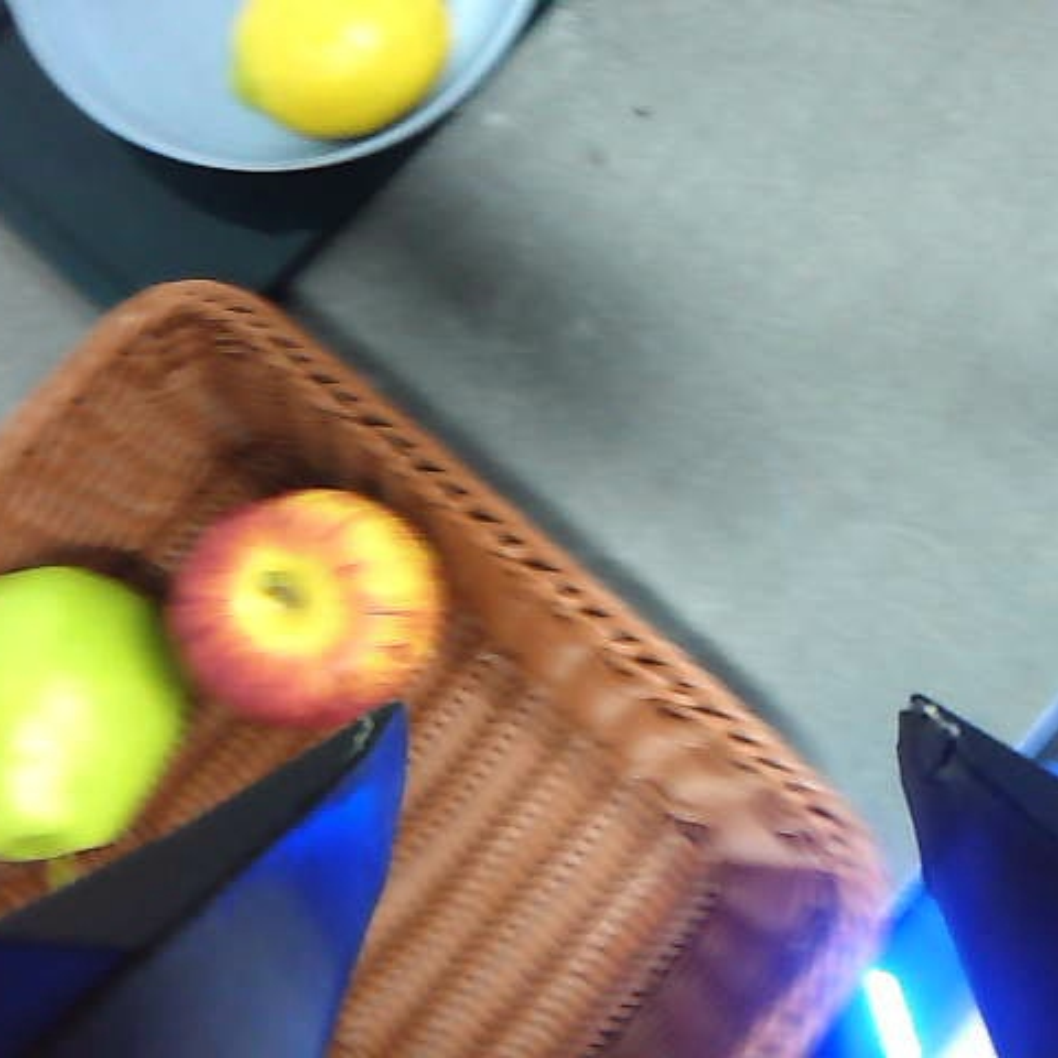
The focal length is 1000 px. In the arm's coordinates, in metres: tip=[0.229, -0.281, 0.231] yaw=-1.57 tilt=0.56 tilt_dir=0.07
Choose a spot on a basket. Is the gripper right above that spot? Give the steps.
Basket: pixel (598, 730)
Where the gripper would land: (681, 731)
Error right in the picture ≈ -0.028 m
Error up in the picture ≈ 0.001 m
Picture right, in the arm's axes = (cos(yaw), sin(yaw)) = (cos(-1.57), sin(-1.57)) = (0.001, -1.000)
Picture up, in the arm's axes = (-sin(yaw), cos(yaw)) = (1.000, 0.001)
Move = error right × picture right + error up × picture up = -0.028 × (0.001, -1.000) + 0.001 × (1.000, 0.001) = (0.001, 0.028) m
New position = tip + move = (0.229, -0.281) + (0.001, 0.028) = (0.230, -0.253) m
Distance to move = √(0.001² + 0.028²) = 0.028 m
Lined up (within 0.02 m)? 0.028 ≥ 0.02, so no
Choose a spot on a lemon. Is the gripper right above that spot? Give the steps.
Lemon: pixel (342, 54)
Where the gripper would land: (681, 731)
Error right in the picture ≈ -0.110 m
Error up in the picture ≈ 0.222 m
Picture right, in the arm's axes = (cos(yaw), sin(yaw)) = (cos(-1.57), sin(-1.57)) = (0.001, -1.000)
Picture up, in the arm's axes = (-sin(yaw), cos(yaw)) = (1.000, 0.001)
Move = error right × picture right + error up × picture up = -0.110 × (0.001, -1.000) + 0.222 × (1.000, 0.001) = (0.222, 0.110) m
New position = tip + move = (0.229, -0.281) + (0.222, 0.110) = (0.451, -0.171) m
Distance to move = √(0.222² + 0.110²) = 0.248 m
Lined up (within 0.02 m)? 0.248 ≥ 0.02, so no
